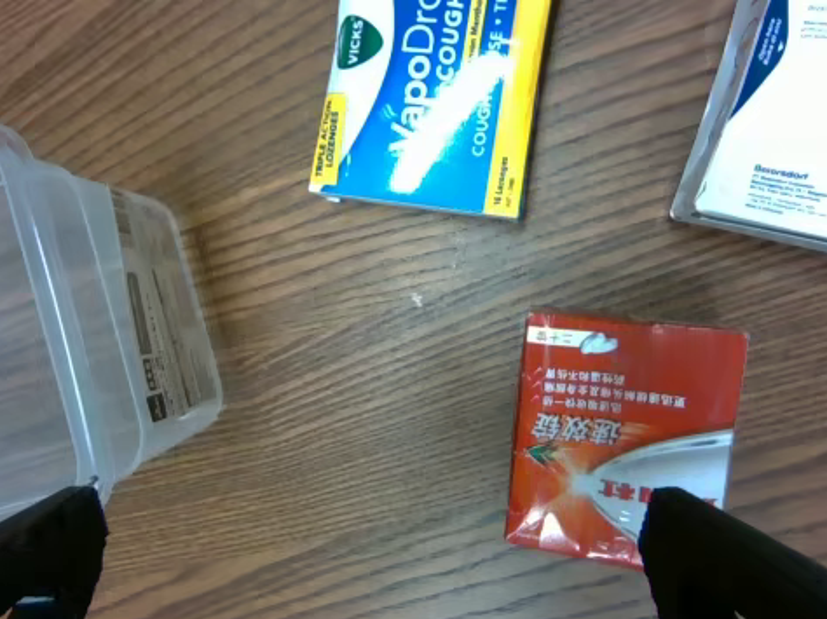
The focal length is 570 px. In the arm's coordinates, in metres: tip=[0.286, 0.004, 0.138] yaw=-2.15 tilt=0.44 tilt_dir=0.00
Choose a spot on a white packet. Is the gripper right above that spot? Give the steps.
White packet: pixel (822, 121)
Going straight down, the gripper lands at: (453, 372)
Error right in the picture ≈ 0.112 m
Error up in the picture ≈ 0.088 m
Picture right, in the arm's axes = (cos(yaw), sin(yaw)) = (cos(-2.15), sin(-2.15)) = (-0.547, -0.837)
Picture up, in the arm's axes = (-sin(yaw), cos(yaw)) = (0.837, -0.547)
Move = error right × picture right + error up × picture up = 0.112 × (-0.547, -0.837) + 0.088 × (0.837, -0.547) = (0.012, -0.142) m
Goal = tip + move = (0.286, 0.004) + (0.012, -0.142) = (0.298, -0.138) m
Length of the move = √(0.012² + (-0.142)²) = 0.143 m
Lined up (within 0.02 m)? 0.143 ≥ 0.02, so no
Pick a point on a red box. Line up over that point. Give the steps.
Red box: pixel (623, 435)
Going straight down, the gripper lands at: (453, 372)
Error right in the picture ≈ 0.063 m
Error up in the picture ≈ -0.014 m
Picture right, in the arm's axes = (cos(yaw), sin(yaw)) = (cos(-2.15), sin(-2.15)) = (-0.547, -0.837)
Picture up, in the arm's axes = (-sin(yaw), cos(yaw)) = (0.837, -0.547)
Move = error right × picture right + error up × picture up = 0.063 × (-0.547, -0.837) + (-0.014) × (0.837, -0.547) = (-0.046, -0.045) m
Goal = tip + move = (0.286, 0.004) + (-0.046, -0.045) = (0.240, -0.041) m
Length of the move = √((-0.046)² + (-0.045)²) = 0.064 m
Lined up already (within 0.02 m)? 0.064 ≥ 0.02, so no
